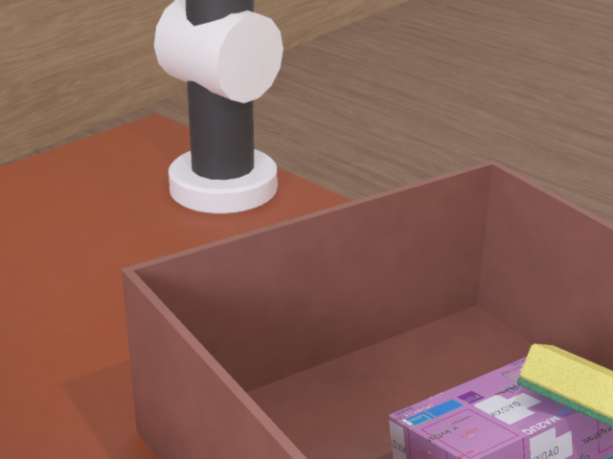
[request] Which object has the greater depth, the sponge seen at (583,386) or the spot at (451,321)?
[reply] the spot at (451,321)
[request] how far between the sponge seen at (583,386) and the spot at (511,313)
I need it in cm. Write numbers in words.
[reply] twenty-seven centimetres
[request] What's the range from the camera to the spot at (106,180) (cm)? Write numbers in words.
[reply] one hundred thirty-five centimetres
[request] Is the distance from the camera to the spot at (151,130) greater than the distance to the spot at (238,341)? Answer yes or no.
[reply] yes
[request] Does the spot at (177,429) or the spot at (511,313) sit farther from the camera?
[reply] the spot at (511,313)
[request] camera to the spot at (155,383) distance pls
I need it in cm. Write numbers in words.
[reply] eighty-three centimetres
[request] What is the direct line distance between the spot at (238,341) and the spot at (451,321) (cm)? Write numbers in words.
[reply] twenty-five centimetres
